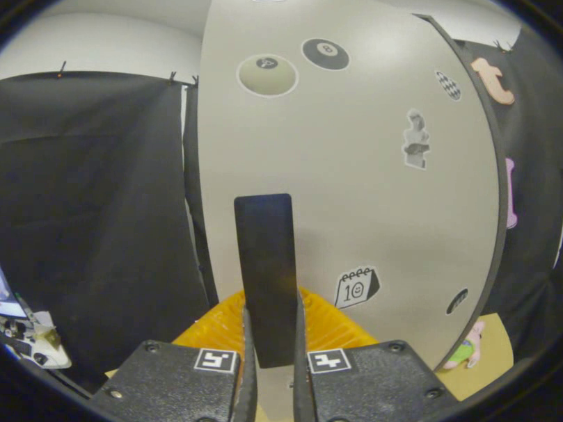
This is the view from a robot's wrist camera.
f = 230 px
- Depth reading at the spot at column 129, row 185? A rough figure will do.
- Roughly 93 cm.
- Which of the two, the spot at column 113, row 258 or the spot at column 142, row 140, is further from the camera?
- The spot at column 142, row 140.
- Using depth, how far is the spot at column 186, row 277 from the spot at column 142, row 140? A rough figure will do.
- Roughly 90 cm.
- Taking the spot at column 98, row 150 as the reference, how far behind it is the spot at column 179, row 222 in depth? A rough figure will do.
- Roughly 41 cm.
- Estimate the camera's range to the spot at column 189, row 270. A rough figure will do.
- Roughly 119 cm.
- What depth does the camera see the spot at column 186, row 277 at? A rough figure will do.
- Roughly 117 cm.
- So how far is the spot at column 113, row 258 from the spot at column 179, row 222? A rough figure will do.
- Roughly 44 cm.
